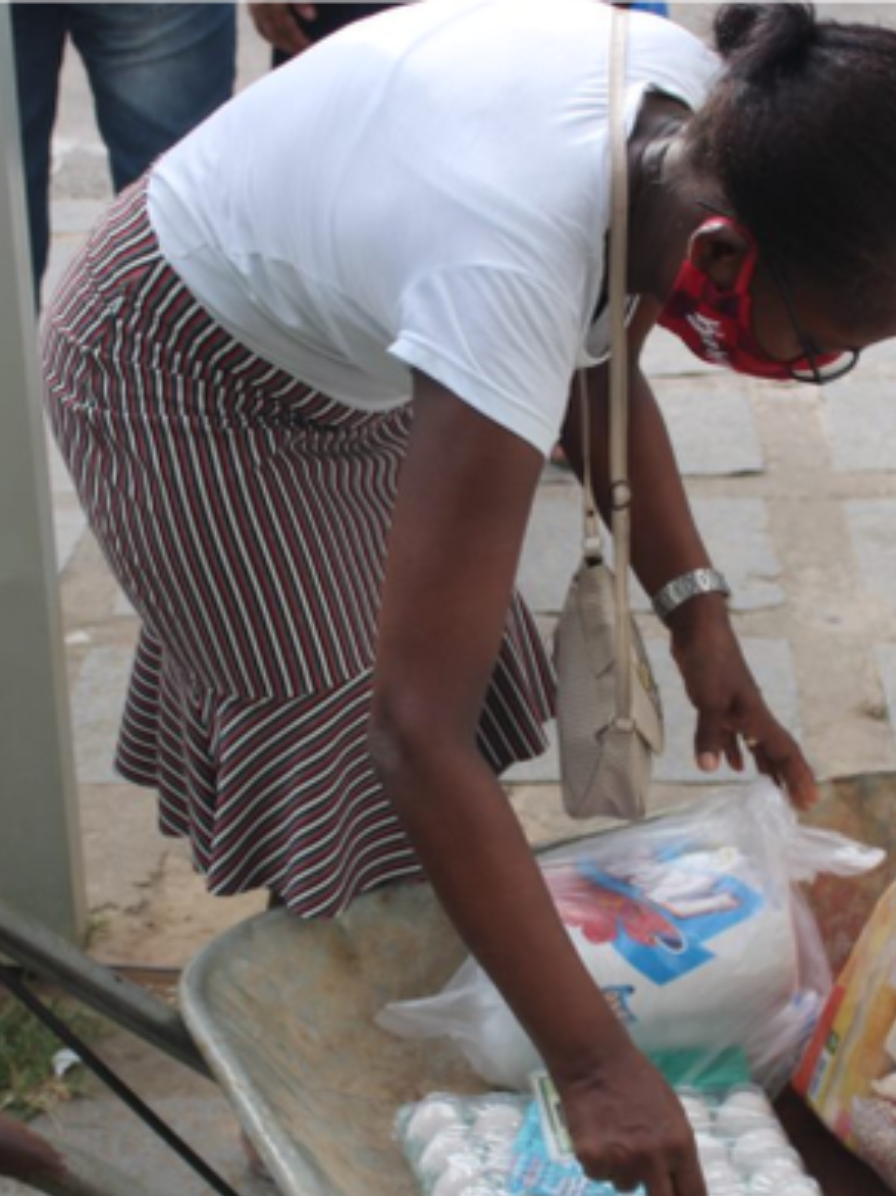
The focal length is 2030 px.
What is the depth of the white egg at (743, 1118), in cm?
193.4
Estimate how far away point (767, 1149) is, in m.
1.874
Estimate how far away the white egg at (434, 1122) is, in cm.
191.6
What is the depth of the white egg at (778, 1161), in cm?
185.1
